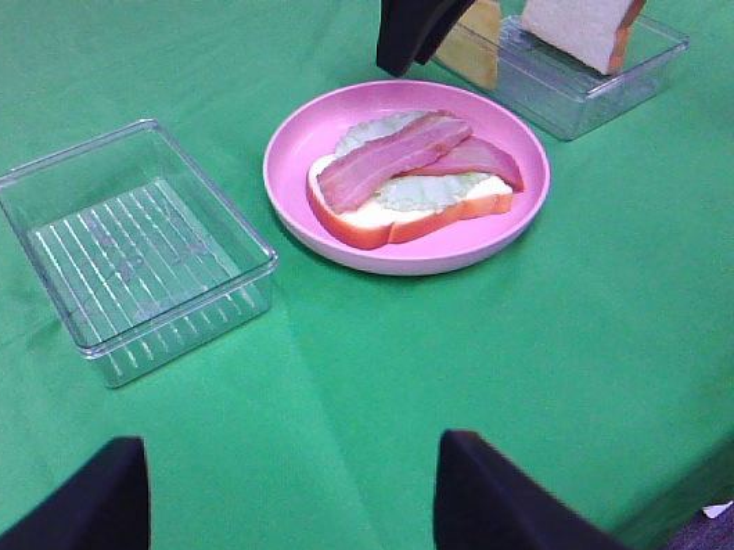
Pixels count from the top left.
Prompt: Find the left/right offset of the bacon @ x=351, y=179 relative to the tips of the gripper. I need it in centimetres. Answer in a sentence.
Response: Lining my fingers up with the bacon @ x=351, y=179 takes a sideways move of 5.2 cm right.

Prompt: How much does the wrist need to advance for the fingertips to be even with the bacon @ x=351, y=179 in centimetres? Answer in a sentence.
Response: In the gripper's forward direction, the gap from the tips to the bacon @ x=351, y=179 measures 40.2 cm.

